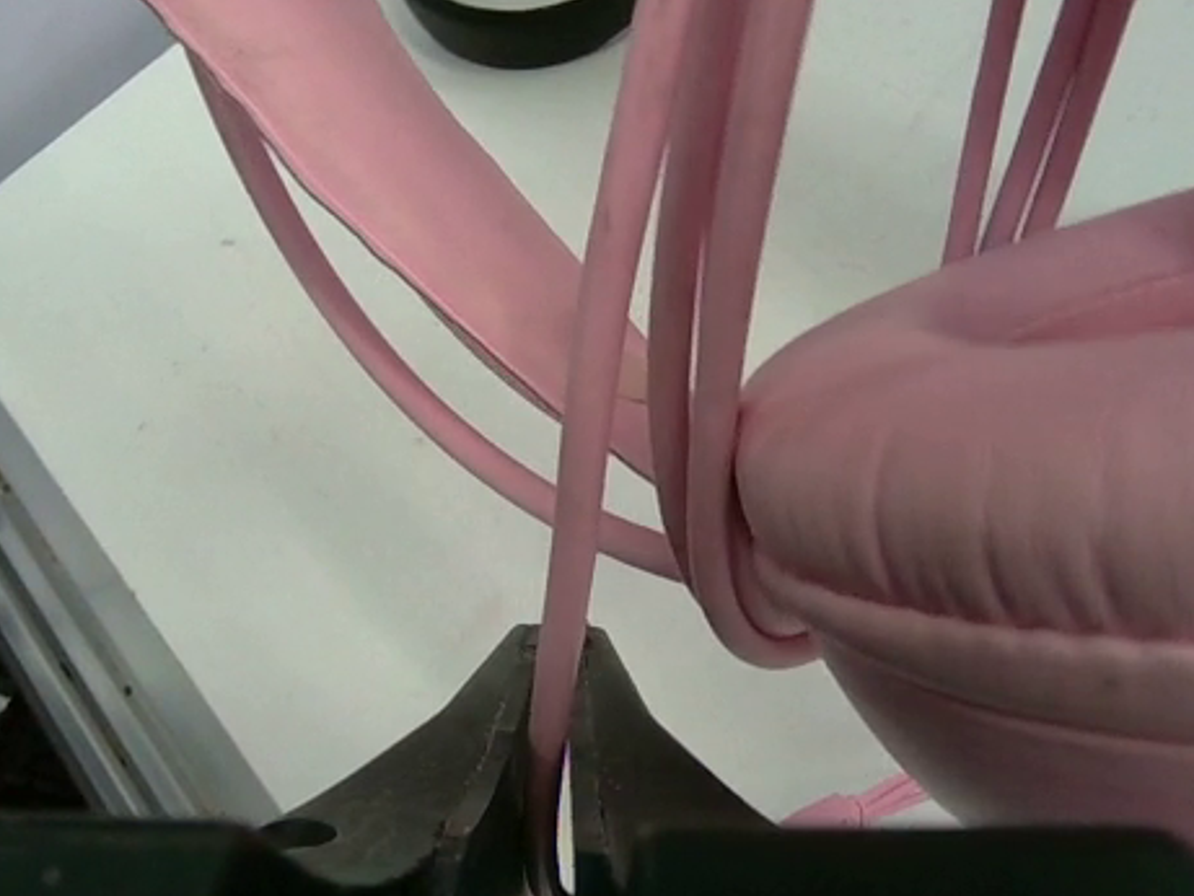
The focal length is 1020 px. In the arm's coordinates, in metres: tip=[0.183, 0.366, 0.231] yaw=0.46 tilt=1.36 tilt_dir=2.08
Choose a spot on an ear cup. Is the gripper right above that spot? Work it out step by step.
Ear cup: at (1115, 475)
Going straight down, the gripper lands at: (727, 877)
Error right in the picture ~ 0.060 m
Error up in the picture ~ -0.015 m (as if seen from straight overhead; perspective puts the point's pixel above the landing spot)
Picture right, in the arm's axes = (cos(yaw), sin(yaw)) = (cos(0.46), sin(0.46)) = (0.896, 0.444)
Picture up, in the arm's axes = (-sin(yaw), cos(yaw)) = (-0.444, 0.896)
Move = error right * picture right + error up * picture up = 0.060 * (0.896, 0.444) + (-0.015) * (-0.444, 0.896) = (0.060, 0.013) m
Goal = tip + move = (0.183, 0.366) + (0.060, 0.013) = (0.243, 0.379) m
Length of the move = sqrt(0.060**2 + 0.013**2) = 0.061 m
Lined up (within 0.02 m)? 0.061 >= 0.02, so no
